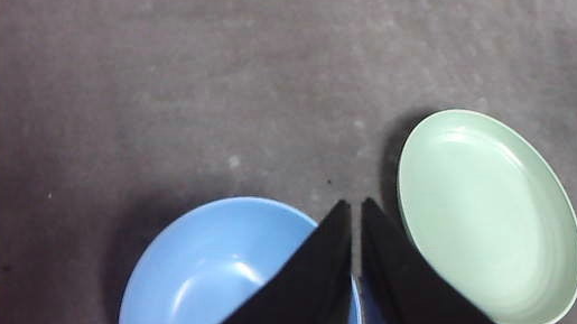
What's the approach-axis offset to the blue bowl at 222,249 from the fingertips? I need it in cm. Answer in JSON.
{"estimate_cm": 17}

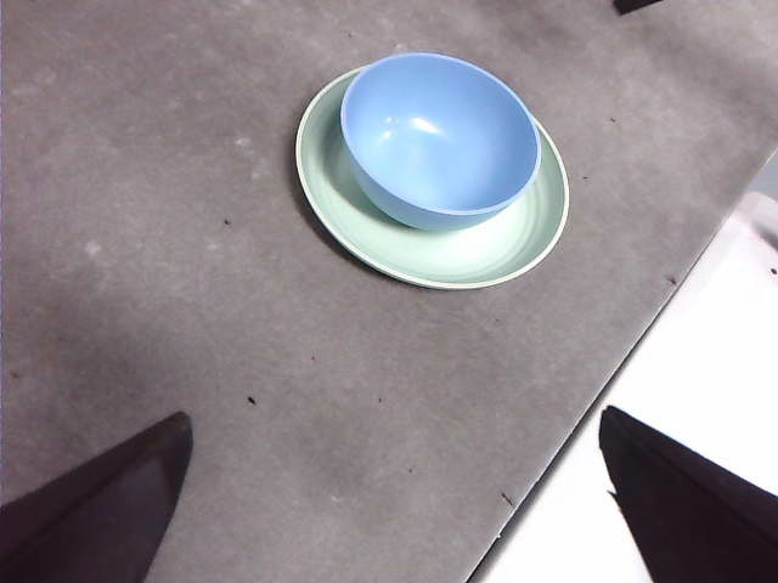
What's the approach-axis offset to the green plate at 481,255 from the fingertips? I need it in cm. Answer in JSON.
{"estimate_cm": 27}

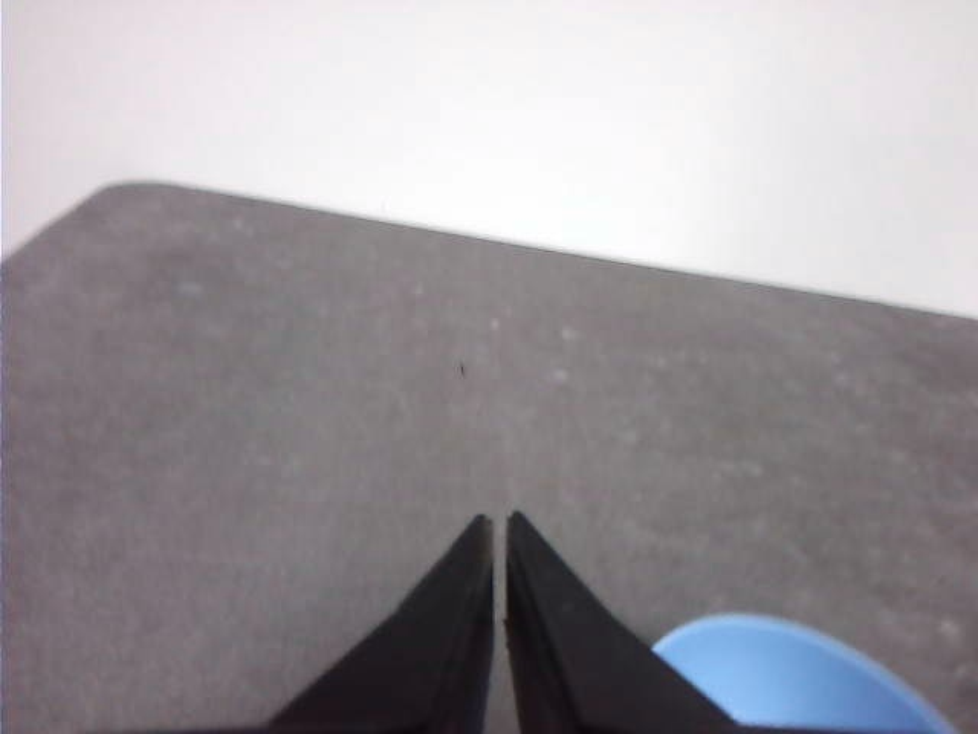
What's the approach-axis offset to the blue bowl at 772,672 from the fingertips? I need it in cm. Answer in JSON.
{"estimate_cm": 12}

